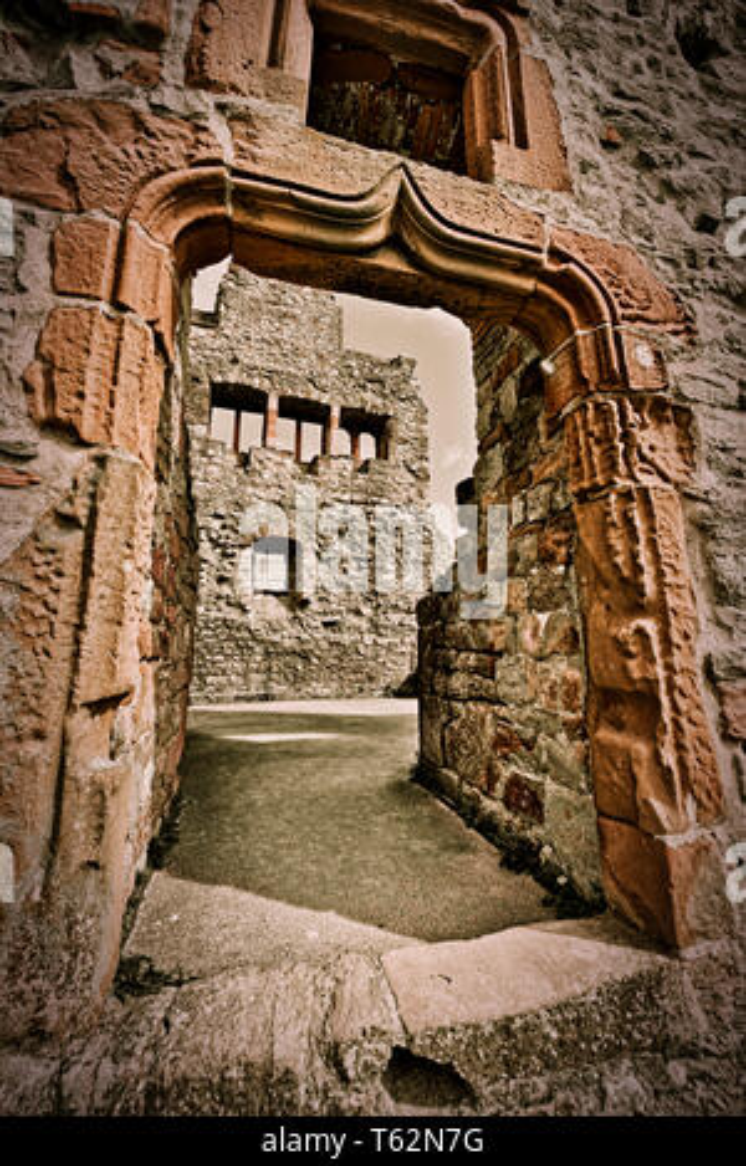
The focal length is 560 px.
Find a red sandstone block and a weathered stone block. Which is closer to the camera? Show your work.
Red sandstone block: pixel (622, 279), depth ≈ 160.1 cm
Weathered stone block: pixel (665, 883), depth ≈ 127.1 cm
Depths: 127.1 < 160.1
Answer: weathered stone block
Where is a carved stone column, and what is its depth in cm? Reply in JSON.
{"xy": [645, 667], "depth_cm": 137.7}
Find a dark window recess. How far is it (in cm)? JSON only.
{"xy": [389, 103], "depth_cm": 198.9}
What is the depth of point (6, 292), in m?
1.165
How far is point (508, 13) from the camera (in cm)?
177.2
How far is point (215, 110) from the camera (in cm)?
137.7
